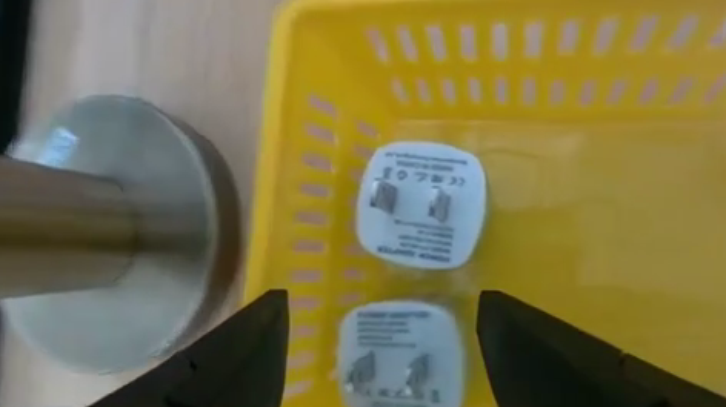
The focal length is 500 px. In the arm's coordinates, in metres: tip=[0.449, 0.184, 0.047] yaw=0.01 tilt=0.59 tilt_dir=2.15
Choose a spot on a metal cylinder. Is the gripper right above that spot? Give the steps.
Metal cylinder: pixel (71, 221)
Where the gripper would land: (389, 307)
Error right in the image: about -0.095 m
Error up in the image: about 0.025 m
Image right, in the arm's axes = (cos(yaw), sin(yaw)) = (cos(0.01), sin(0.01)) = (1.000, 0.010)
Image up, in the arm's axes = (-sin(yaw), cos(yaw)) = (-0.010, 1.000)
Move = error right * image right + error up * image up = -0.095 * (1.000, 0.010) + 0.025 * (-0.010, 1.000) = (-0.095, 0.024) m
Target = tip + move = (0.449, 0.184) + (-0.095, 0.024) = (0.354, 0.208) m
Length of the move = sqrt((-0.095)^2 + 0.024^2) = 0.098 m
Lined up (within 0.02 m)? 0.098 >= 0.02, so no
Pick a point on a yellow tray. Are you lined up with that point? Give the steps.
Yellow tray: pixel (642, 138)
Where the gripper would land: (389, 307)
Error right in the image: about 0.061 m
Error up in the image: about 0.043 m
Image right, in the arm's axes = (cos(yaw), sin(yaw)) = (cos(0.01), sin(0.01)) = (1.000, 0.010)
Image up, in the arm's axes = (-sin(yaw), cos(yaw)) = (-0.010, 1.000)
Move = error right * image right + error up * image up = 0.061 * (1.000, 0.010) + 0.043 * (-0.010, 1.000) = (0.061, 0.044) m
Target = tip + move = (0.449, 0.184) + (0.061, 0.044) = (0.510, 0.228) m
Length of the move = sqrt(0.061^2 + 0.044^2) = 0.075 m
Lined up (within 0.02 m)? 0.075 >= 0.02, so no
